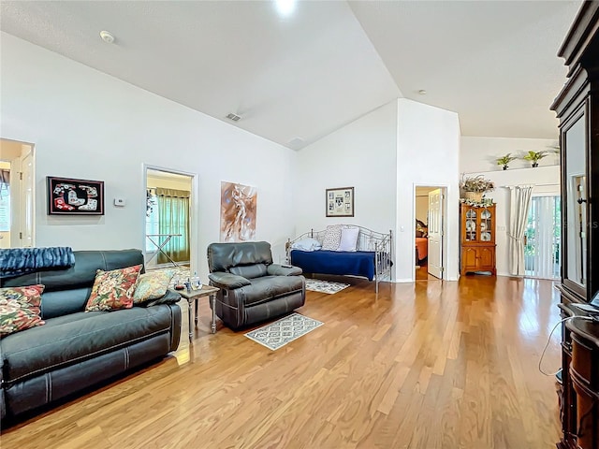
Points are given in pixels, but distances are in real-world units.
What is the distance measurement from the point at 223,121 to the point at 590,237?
5143 millimetres

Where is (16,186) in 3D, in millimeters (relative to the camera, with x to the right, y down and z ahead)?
(-3791, -508, 3693)

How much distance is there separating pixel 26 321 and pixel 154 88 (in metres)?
3.32

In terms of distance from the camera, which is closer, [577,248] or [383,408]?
[577,248]

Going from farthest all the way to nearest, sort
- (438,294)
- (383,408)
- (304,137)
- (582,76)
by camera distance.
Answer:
(304,137)
(438,294)
(383,408)
(582,76)

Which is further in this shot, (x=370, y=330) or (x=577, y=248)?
(x=370, y=330)

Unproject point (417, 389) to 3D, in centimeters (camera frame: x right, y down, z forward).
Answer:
(88, 123, 206)

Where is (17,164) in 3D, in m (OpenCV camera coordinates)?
(-3.75, -0.80, 3.67)

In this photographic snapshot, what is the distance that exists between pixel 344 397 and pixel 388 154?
16.4ft

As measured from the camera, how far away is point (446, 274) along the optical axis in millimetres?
5832

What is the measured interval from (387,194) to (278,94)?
9.76 ft

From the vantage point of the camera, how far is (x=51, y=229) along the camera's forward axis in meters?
3.21

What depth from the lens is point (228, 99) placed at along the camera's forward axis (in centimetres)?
454

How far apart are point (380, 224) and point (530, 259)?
3636mm

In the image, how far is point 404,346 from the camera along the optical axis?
2.77 m

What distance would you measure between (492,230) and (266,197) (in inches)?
211

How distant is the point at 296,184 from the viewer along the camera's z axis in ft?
23.7

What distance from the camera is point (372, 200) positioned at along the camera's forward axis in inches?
240

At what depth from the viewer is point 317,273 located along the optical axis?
596cm

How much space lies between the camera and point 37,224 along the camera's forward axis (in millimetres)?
3123

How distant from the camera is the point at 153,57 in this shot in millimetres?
3400

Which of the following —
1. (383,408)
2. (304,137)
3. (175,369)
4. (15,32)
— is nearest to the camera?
(383,408)

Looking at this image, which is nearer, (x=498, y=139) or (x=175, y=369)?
(x=175, y=369)
